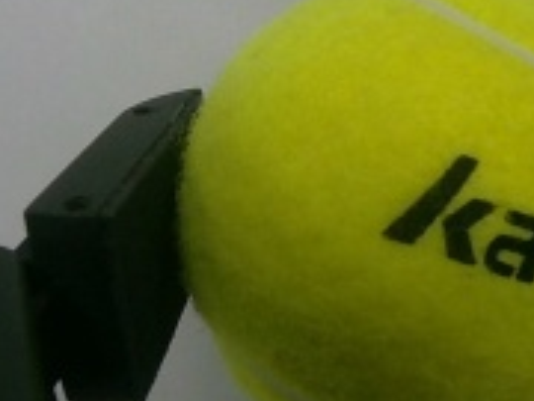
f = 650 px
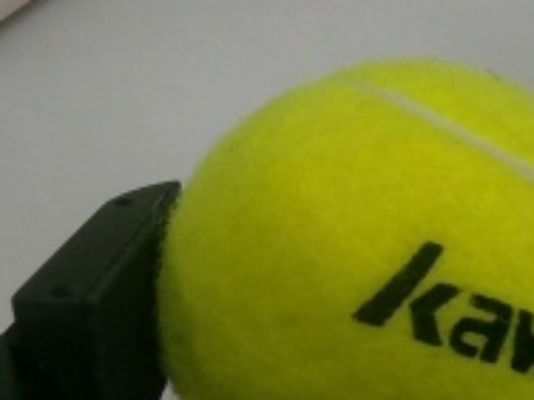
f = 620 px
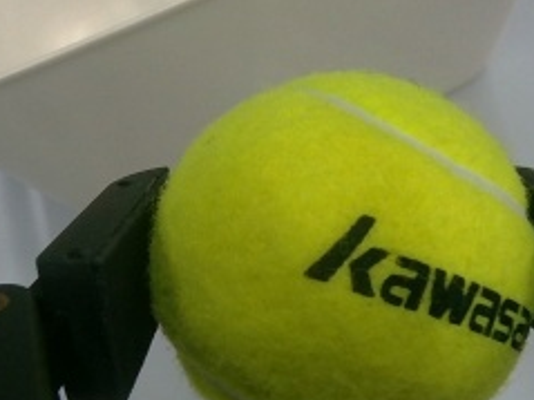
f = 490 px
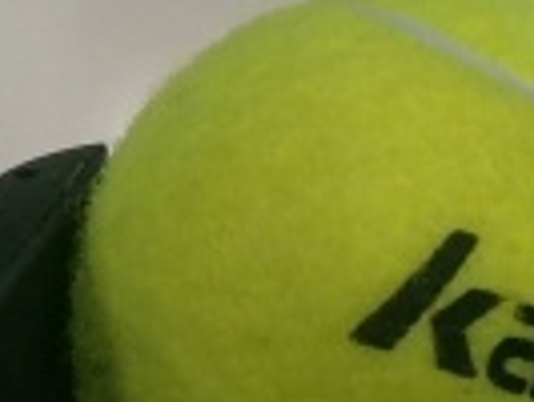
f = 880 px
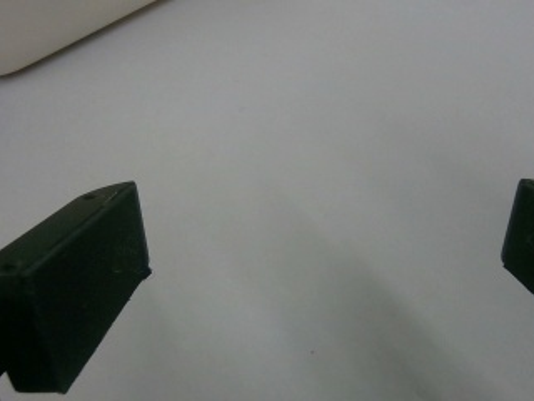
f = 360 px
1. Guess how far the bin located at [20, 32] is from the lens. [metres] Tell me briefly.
0.239 metres from the camera.
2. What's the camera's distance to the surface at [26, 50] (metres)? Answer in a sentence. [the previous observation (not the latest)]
That's 0.248 metres.
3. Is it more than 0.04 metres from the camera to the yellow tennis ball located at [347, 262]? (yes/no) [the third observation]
yes
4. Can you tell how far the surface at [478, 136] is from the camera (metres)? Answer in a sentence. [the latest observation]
It's 0.180 metres away.
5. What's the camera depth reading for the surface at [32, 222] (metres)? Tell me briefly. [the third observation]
About 0.294 metres.
